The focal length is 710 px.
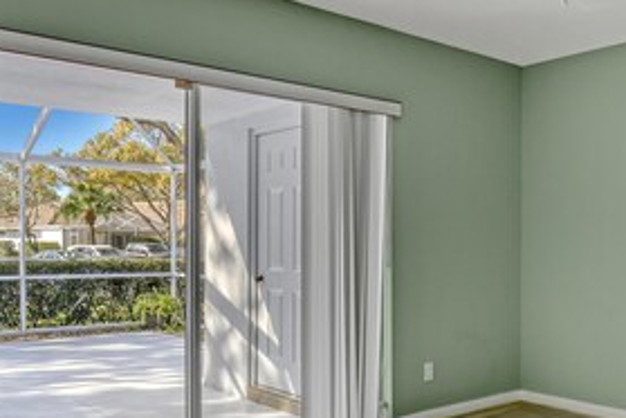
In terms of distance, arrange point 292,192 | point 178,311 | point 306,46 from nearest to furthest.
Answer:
point 306,46, point 292,192, point 178,311

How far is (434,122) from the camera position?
4.74m

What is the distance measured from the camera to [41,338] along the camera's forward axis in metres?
7.18

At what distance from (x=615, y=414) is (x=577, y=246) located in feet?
3.80

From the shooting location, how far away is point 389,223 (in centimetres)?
446

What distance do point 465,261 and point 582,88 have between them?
4.76 ft

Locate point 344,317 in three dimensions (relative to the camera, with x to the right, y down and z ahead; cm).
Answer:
(20, 66, 425)

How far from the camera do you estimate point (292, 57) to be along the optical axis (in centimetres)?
409

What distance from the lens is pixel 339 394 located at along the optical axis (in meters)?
4.20

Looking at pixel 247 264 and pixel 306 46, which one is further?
pixel 247 264

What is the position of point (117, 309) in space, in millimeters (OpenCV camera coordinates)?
(-1986, 1039, 7528)

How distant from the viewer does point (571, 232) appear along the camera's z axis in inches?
192

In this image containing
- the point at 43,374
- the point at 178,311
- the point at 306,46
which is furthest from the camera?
the point at 178,311

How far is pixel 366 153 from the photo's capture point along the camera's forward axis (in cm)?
441

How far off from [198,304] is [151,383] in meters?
2.22

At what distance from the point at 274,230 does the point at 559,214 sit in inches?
79.9

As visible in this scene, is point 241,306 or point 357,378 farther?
point 241,306

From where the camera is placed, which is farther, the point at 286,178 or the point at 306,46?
the point at 286,178

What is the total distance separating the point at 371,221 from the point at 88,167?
3.55 m

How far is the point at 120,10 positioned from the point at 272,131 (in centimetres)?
181

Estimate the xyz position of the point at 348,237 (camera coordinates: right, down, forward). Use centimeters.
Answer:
(23, 17, 430)

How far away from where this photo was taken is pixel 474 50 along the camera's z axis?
492 cm

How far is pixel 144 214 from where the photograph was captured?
23.2 feet
